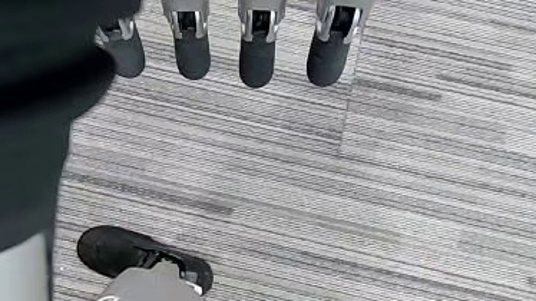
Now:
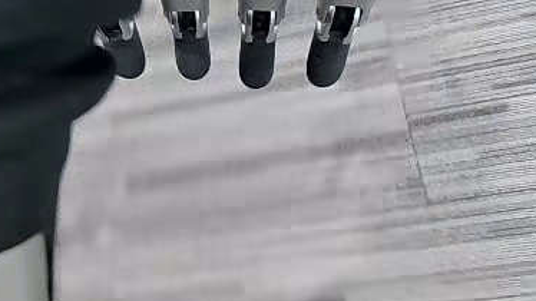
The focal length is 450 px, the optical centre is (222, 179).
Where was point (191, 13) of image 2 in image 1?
on the gripper
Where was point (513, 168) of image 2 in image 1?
[419, 152]
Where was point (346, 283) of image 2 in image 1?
[239, 197]
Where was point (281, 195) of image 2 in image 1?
[214, 99]
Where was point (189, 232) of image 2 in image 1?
[115, 101]
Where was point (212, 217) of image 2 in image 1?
[142, 95]
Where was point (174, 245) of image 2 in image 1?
hidden
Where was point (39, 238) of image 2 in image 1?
on the gripper
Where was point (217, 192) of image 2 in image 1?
[155, 74]
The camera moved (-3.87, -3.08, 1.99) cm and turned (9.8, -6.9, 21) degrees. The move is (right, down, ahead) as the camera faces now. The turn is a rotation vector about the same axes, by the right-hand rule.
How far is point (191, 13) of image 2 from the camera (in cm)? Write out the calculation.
In image 1: it moves with the camera, so can't triangulate
Depth ~ 16.6 cm
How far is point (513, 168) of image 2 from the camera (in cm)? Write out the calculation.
In image 1: (419, 152)
Lens distortion: small
Corrected for the turn = (419, 152) rotated by (-9.8, 6.9, -21) degrees = (474, 145)
Disparity in x = 474 - 513 = -39 px
Pixels from centre = 474 - 222 = 252 px
Depth = (focal length * move right - pixels from centre * move ahead) / disparity = (450 * (-3.87) - 252 * 1.99) / (-39) = (-1741.5 - 501.48) / (-39) = -2242.98 / (-39) = 57.5 cm
